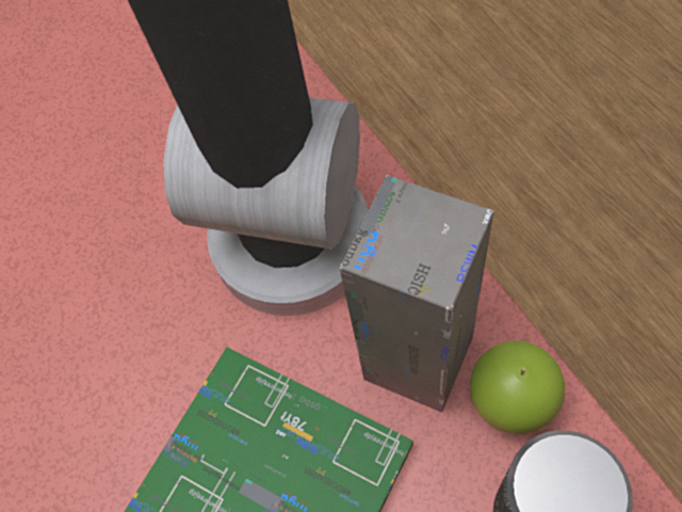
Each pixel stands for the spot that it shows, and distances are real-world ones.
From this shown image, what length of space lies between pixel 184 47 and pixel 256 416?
307mm

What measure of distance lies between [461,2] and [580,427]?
1290 millimetres

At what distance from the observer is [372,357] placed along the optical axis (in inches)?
21.38

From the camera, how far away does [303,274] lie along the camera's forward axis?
61.5cm

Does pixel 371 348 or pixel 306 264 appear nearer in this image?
pixel 371 348

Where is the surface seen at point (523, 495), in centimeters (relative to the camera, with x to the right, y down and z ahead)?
(11.0, 14.4, 44.9)

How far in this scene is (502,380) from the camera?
1.742 ft

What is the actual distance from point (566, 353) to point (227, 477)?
2.770 ft

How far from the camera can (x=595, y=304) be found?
1.30 m

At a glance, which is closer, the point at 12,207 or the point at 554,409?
the point at 554,409

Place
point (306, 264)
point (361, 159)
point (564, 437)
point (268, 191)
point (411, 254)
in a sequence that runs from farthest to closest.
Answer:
point (361, 159)
point (306, 264)
point (268, 191)
point (564, 437)
point (411, 254)

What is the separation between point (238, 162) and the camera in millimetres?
482

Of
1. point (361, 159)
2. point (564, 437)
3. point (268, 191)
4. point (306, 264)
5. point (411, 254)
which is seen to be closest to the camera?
point (411, 254)

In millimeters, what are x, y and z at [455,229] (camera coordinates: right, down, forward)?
(66, -15, 427)

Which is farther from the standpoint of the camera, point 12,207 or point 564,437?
point 12,207

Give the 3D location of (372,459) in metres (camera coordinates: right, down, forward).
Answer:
(0.024, 0.153, 0.561)

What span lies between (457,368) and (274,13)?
30.8cm

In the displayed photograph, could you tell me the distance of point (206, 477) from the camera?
0.57 m

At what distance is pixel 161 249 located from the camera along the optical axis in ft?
2.23

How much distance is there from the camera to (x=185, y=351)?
632 mm

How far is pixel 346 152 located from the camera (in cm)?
54.5

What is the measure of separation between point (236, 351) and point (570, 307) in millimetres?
847

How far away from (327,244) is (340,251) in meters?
0.09
